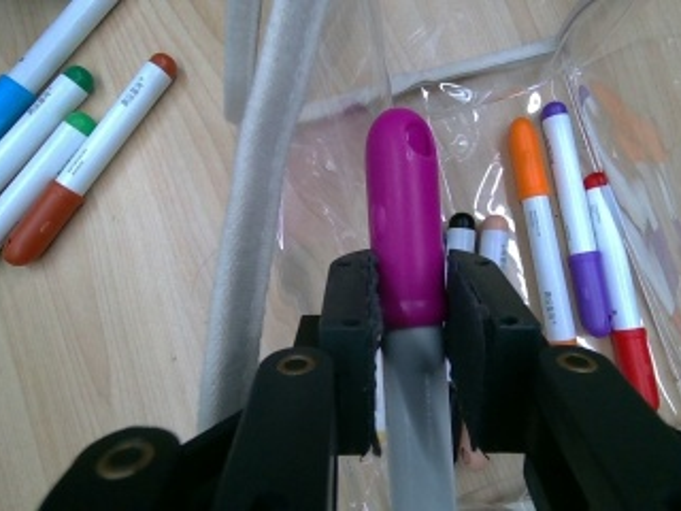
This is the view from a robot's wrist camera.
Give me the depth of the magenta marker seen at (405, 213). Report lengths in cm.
Approximately 10.4 centimeters.
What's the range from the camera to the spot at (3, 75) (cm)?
I'd say 25.3 centimeters.
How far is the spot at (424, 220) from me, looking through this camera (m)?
Around 0.105 meters.
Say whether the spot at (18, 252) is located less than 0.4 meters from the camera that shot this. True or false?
true
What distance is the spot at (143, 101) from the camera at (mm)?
The depth is 255 millimeters.
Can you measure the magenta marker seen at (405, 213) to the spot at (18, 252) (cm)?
Around 22.6 centimeters.
